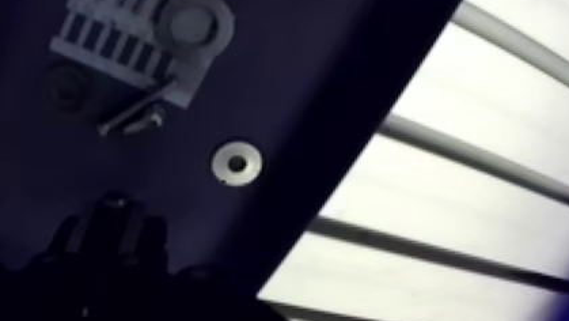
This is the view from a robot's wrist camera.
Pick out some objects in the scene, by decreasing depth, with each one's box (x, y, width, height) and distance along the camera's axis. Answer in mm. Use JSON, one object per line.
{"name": "silver metal washer", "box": [210, 141, 53, 47], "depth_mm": 185}
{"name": "metal bolt", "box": [98, 75, 80, 61], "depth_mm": 166}

